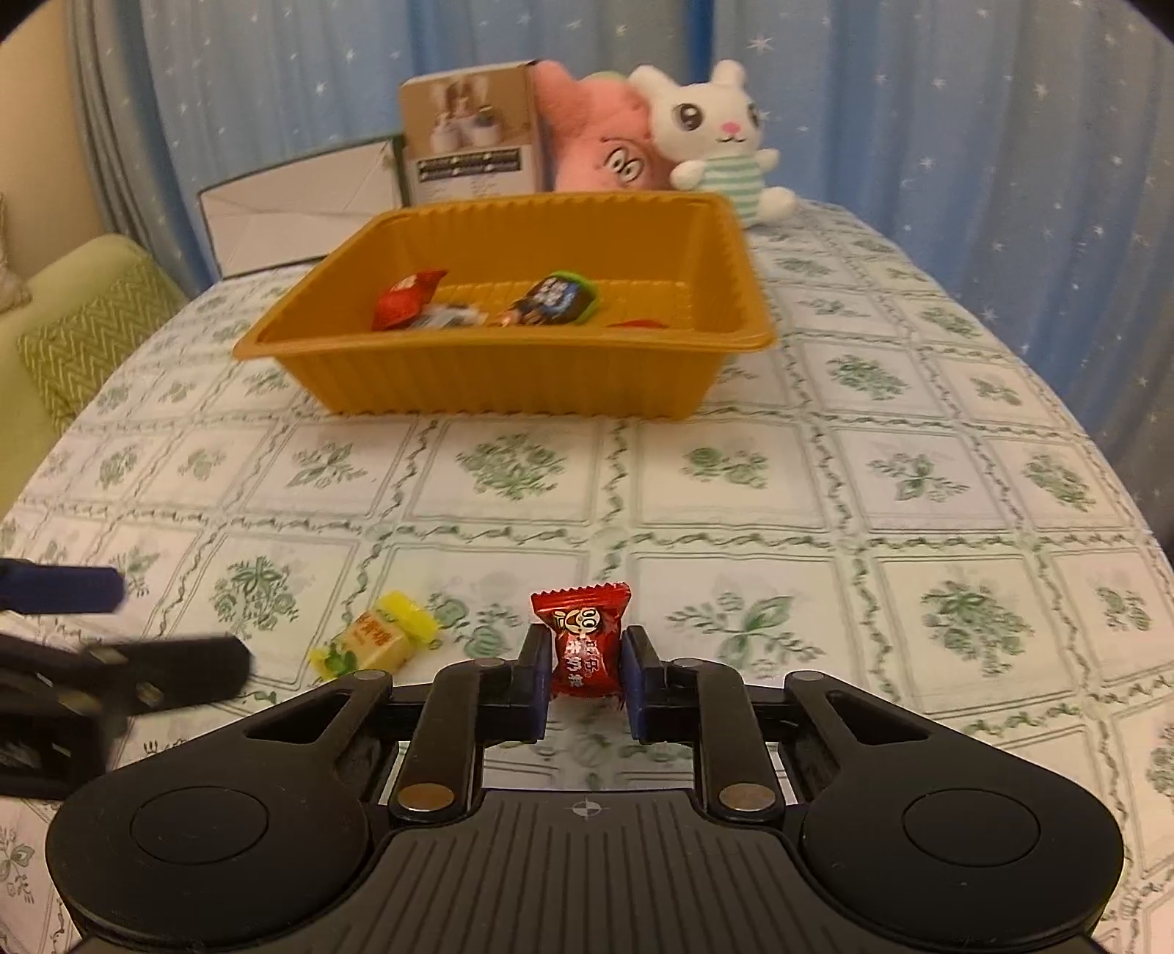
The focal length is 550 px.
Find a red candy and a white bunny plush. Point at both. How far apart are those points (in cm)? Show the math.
Red candy: pixel (582, 639), depth ~ 13.7 cm
White bunny plush: pixel (716, 140), depth ~ 40.6 cm
Offset in the image plane ~ 38.5 cm
Depth offset = 40.6 - 13.7 = 26.9 cm
Straight-line distance = sqrt(offset in the image plane**2 + depth offset**2) = sqrt(38.5**2 + 26.9**2) = 47.0 cm
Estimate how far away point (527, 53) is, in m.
0.588
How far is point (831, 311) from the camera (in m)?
0.345
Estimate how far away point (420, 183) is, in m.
0.472
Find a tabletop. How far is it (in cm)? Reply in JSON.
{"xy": [734, 507], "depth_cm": 22.3}
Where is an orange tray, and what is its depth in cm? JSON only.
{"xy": [514, 375], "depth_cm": 24.6}
